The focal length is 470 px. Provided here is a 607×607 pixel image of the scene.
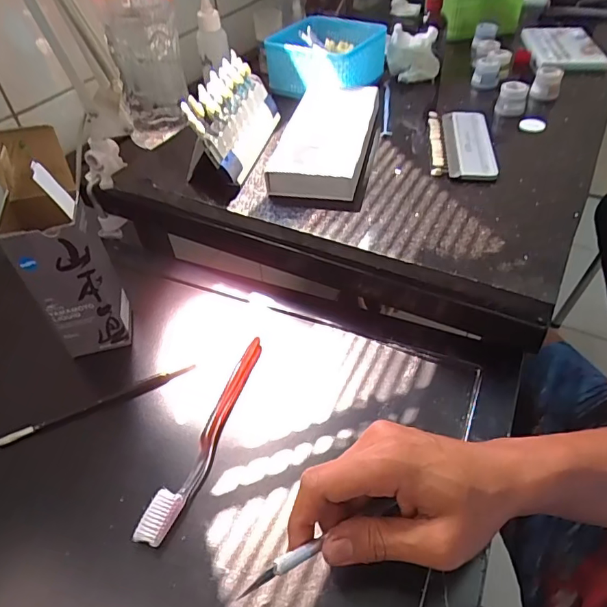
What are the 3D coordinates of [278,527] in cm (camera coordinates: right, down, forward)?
(-1.7, 15.7, 32.6)

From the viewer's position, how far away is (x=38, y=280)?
0.38 meters

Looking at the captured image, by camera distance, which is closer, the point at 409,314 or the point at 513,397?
the point at 513,397

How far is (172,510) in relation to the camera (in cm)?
33.4

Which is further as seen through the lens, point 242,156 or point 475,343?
point 242,156

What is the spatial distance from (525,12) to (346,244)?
2.381 ft

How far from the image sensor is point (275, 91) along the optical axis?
674 mm

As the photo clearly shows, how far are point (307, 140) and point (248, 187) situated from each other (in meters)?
0.31

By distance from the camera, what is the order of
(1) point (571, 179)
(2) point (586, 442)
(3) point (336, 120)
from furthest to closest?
1. (3) point (336, 120)
2. (1) point (571, 179)
3. (2) point (586, 442)

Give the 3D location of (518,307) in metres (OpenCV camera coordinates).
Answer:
(0.175, 0.004, 0.379)

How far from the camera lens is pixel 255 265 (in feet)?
1.64

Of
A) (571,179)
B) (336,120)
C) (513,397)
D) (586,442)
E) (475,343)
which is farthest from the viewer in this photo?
(336,120)

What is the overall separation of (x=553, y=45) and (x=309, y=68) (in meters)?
0.39

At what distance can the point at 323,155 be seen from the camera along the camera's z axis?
81.5cm

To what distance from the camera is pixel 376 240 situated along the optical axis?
0.43 m

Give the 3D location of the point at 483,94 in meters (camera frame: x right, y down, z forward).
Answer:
(0.250, -0.290, 0.661)

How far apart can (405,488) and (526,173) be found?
0.38 meters

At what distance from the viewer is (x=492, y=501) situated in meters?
0.27

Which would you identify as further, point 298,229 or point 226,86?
point 226,86

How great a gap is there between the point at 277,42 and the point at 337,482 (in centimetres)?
55.8

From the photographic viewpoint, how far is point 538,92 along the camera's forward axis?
61.6cm

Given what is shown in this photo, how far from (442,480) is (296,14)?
744 mm

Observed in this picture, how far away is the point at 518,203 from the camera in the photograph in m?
0.46
